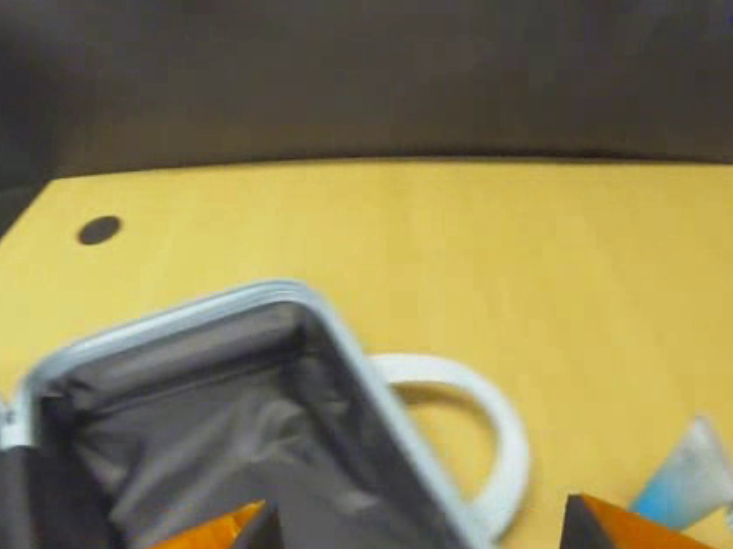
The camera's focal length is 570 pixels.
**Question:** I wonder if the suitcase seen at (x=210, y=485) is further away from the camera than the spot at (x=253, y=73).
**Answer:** No.

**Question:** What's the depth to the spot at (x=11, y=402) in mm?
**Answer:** 300 mm.

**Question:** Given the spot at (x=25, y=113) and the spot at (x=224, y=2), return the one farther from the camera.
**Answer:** The spot at (x=25, y=113).

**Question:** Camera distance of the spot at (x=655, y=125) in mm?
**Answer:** 605 mm.

